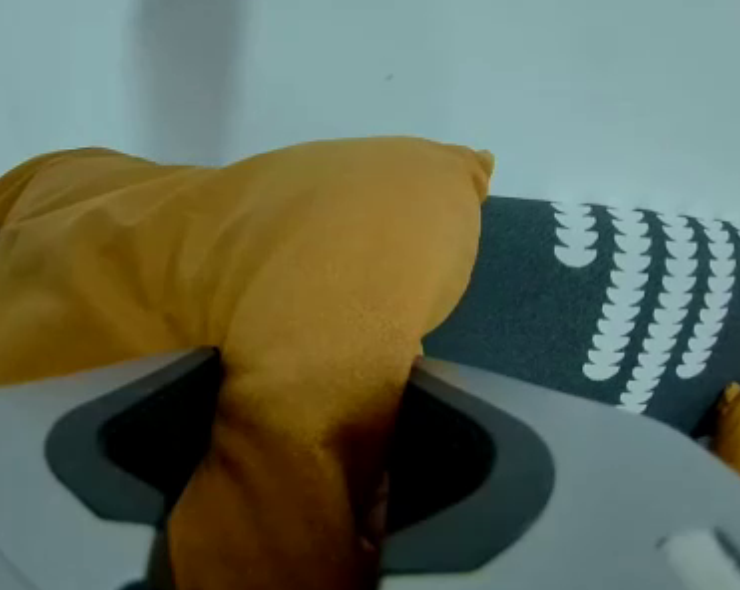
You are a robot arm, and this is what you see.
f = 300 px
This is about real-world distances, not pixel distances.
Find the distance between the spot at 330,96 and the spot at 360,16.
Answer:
~0.097 meters
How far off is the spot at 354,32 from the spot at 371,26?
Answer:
~0.021 meters
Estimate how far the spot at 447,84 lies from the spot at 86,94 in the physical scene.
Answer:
~0.701 meters
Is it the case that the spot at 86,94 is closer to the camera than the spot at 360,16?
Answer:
no
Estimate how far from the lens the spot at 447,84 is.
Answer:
~0.260 meters
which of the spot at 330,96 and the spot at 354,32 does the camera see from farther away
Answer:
the spot at 330,96
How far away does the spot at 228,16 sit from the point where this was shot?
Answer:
~0.239 meters
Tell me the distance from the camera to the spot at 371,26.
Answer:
~0.233 meters
